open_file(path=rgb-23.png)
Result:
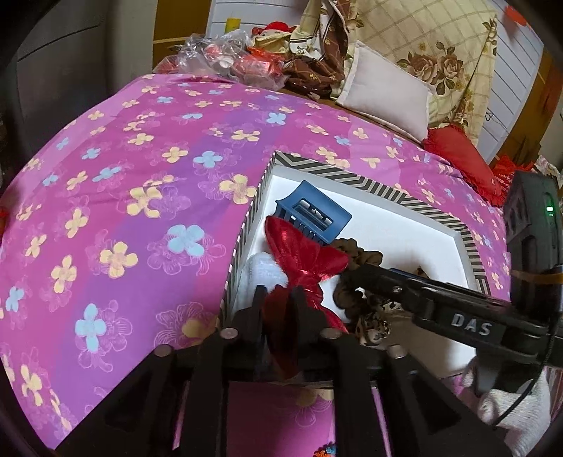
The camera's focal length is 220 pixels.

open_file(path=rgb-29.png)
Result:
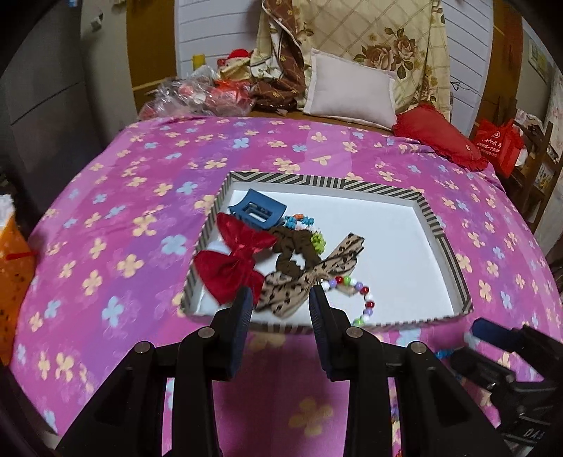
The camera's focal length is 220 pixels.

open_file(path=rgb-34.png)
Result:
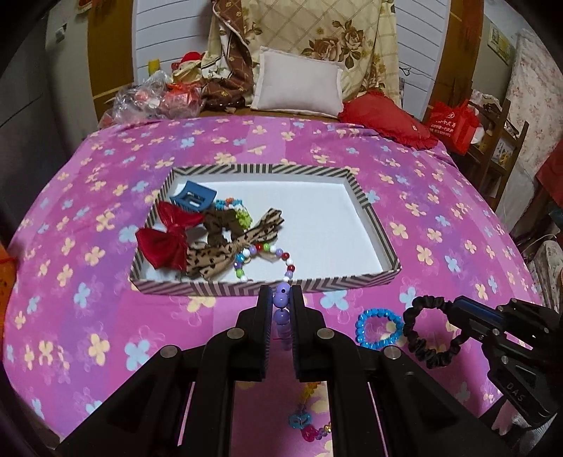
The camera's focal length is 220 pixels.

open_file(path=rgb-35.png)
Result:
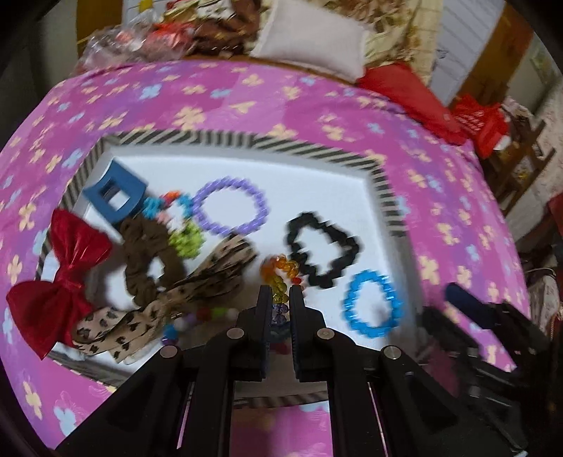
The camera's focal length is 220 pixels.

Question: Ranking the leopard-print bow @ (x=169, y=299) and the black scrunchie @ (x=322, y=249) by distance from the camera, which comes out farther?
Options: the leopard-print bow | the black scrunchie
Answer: the black scrunchie

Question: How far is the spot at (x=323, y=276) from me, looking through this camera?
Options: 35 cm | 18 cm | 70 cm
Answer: 18 cm

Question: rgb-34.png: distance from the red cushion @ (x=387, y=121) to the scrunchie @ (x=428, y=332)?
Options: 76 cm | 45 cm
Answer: 76 cm

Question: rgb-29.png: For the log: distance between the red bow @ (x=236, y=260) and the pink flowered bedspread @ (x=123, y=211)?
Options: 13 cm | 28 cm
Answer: 28 cm

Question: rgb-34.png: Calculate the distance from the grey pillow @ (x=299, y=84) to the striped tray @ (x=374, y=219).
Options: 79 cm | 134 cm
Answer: 79 cm

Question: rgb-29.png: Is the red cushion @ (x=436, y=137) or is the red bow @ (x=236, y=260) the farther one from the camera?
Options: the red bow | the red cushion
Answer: the red cushion

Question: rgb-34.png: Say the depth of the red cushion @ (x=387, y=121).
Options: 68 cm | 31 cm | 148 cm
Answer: 68 cm

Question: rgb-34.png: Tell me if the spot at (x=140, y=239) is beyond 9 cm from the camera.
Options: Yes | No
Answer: Yes

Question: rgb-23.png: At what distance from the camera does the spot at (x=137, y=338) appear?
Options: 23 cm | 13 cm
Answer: 13 cm

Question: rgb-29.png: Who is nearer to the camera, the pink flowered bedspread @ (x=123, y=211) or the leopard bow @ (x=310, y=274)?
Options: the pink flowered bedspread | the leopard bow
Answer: the leopard bow

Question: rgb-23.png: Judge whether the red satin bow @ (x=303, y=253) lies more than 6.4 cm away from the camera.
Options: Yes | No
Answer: Yes

